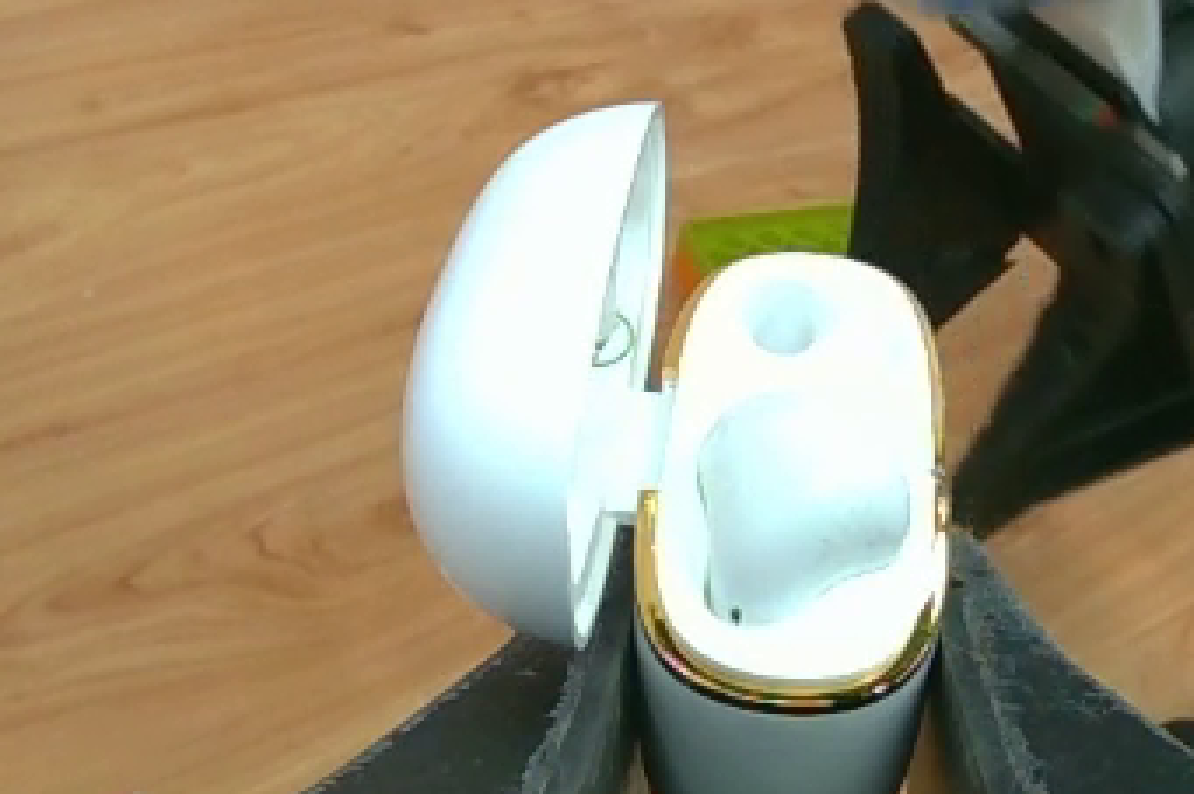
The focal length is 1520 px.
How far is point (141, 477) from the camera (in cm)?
47.9
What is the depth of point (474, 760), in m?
0.088
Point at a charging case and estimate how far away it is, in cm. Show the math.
Pixel: (751, 449)
Edges: (473, 209), (916, 699)
Span in pixels = sqrt((916 - 473)**2 + (699 - 209)**2) = 661 px
Real span ~ 4.7 cm
Depth = focal length * real span / span in pixels = 1520 * 4.7 / 661 = 10.8 cm
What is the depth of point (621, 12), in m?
0.756
